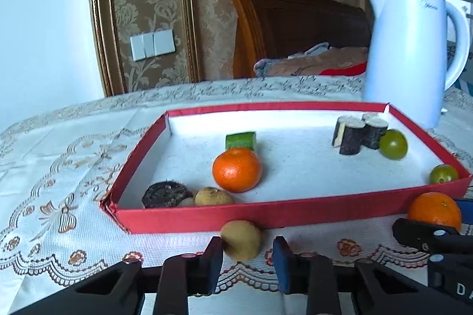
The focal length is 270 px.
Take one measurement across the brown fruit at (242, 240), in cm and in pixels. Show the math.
True size ~ 2.8 cm
Edge pixels: (237, 220), (248, 260)
Size in the image = sqrt((248 - 237)**2 + (260 - 220)**2) = 41 px
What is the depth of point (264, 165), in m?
0.276
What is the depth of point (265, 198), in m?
0.233
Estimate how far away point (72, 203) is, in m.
0.234
